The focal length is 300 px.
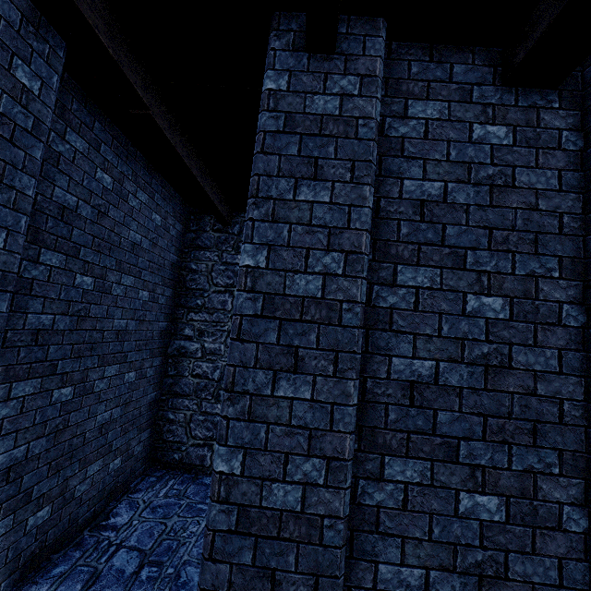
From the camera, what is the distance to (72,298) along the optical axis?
12.7 feet

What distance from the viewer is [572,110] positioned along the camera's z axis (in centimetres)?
256

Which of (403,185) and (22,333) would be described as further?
(22,333)

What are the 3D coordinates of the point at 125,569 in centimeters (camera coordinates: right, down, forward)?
(-222, 357, 386)

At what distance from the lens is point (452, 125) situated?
8.45ft

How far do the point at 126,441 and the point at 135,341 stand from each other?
6.13 ft

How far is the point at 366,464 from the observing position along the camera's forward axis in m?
2.26

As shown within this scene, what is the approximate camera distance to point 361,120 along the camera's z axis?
239 cm

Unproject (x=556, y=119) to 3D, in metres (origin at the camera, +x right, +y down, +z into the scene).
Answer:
(2.26, -1.52, 2.55)

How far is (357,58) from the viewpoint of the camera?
246 cm

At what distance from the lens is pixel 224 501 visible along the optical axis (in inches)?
81.5

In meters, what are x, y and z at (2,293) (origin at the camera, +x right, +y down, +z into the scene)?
(-2.66, -0.02, 2.69)

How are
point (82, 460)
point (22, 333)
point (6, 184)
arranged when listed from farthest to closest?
point (82, 460) > point (22, 333) > point (6, 184)

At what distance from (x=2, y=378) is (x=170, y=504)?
12.2ft

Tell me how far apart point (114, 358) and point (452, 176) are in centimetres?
534

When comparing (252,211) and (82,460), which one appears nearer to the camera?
(252,211)

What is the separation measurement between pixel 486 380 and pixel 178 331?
617 cm

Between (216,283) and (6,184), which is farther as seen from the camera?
(216,283)

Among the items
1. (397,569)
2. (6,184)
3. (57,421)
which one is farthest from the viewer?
(57,421)

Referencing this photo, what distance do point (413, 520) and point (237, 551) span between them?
1.29 metres

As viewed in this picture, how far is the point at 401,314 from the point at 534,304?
106cm

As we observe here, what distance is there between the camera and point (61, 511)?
405cm

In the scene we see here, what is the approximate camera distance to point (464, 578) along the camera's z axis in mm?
2145
